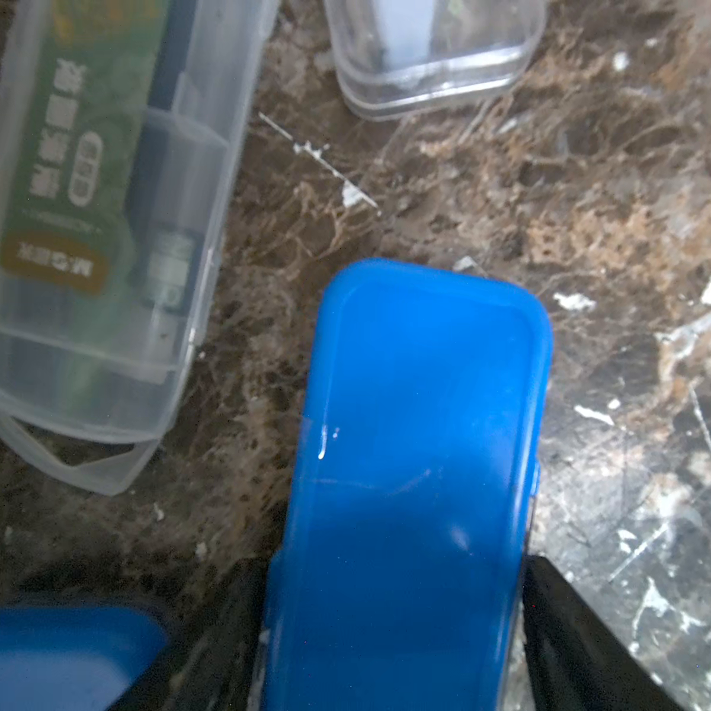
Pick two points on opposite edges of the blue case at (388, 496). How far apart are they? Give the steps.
True size ≈ 4.8 cm
Edges: (293, 480), (528, 520)
Size in the image = √((528 - 293)² + (520 - 480)²) = 238 px
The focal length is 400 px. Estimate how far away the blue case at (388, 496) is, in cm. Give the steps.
Depth = focal length · true size / size in the image = 400 · 4.8 / 238 = 8.1 cm
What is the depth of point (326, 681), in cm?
7.9
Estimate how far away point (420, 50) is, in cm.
8.7
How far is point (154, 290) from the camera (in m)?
0.08
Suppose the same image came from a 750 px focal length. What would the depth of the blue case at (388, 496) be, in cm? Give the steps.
Depth = focal length · true size / size in the image = 750 · 4.8 / 238 = 15.1 cm
